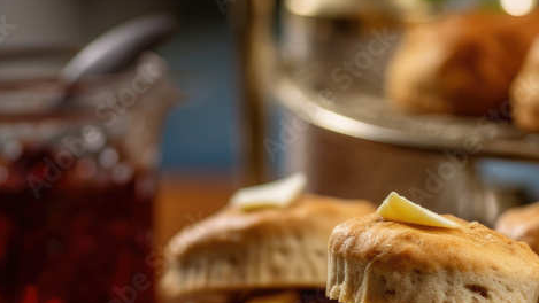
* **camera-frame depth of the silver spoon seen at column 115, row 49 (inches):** 24.1
